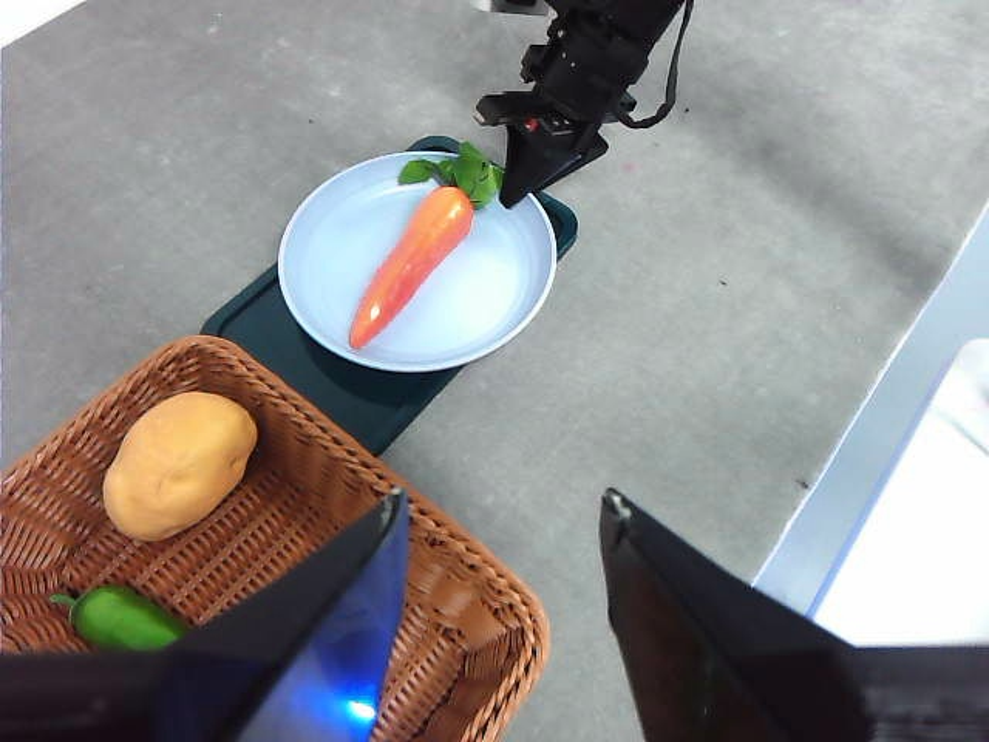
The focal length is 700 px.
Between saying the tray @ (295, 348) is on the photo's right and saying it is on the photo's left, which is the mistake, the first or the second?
the first
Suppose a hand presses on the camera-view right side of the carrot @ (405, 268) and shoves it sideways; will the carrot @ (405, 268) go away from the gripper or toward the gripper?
away from the gripper
